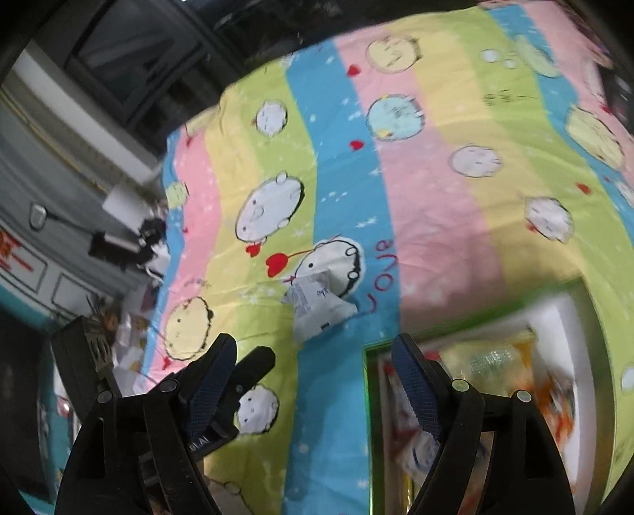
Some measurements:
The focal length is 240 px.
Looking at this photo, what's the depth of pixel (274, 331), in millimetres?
Approximately 314 millimetres
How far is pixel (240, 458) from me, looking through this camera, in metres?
Approximately 0.239 metres
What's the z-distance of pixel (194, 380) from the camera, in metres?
Approximately 0.074 metres
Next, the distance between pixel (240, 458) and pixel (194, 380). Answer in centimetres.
Approximately 27.1 centimetres
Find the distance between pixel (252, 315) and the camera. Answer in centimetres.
Approximately 34.7 centimetres
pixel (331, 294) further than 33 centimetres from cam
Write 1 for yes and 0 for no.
0
